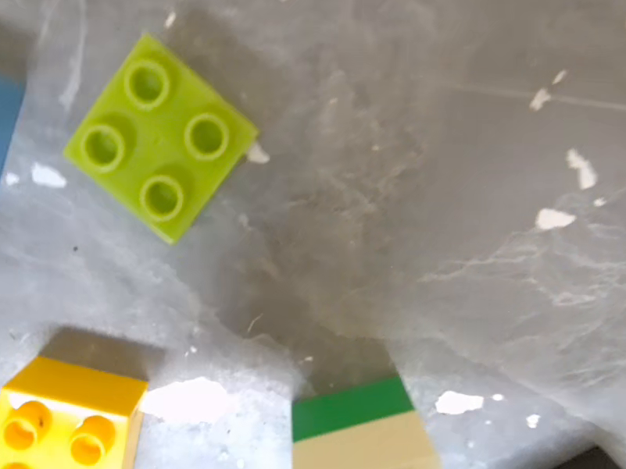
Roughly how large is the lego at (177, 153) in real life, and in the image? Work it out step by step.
Physical size: about 3.2 cm
Opposite edges: (103, 91), (218, 188)
Size in the image = sqrt((218 - 103)^2 + (188 - 91)^2) = 150 px
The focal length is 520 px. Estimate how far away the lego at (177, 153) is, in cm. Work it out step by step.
Distance from the camera = focal length * physical size / size in the image = 520 * 3.2 / 150 = 11.1 cm
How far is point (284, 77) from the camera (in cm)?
13.4
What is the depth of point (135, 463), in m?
0.152
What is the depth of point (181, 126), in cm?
11.7
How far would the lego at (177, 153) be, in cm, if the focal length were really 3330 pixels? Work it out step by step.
Distance from the camera = focal length * physical size / size in the image = 3330 * 3.2 / 150 = 71.0 cm
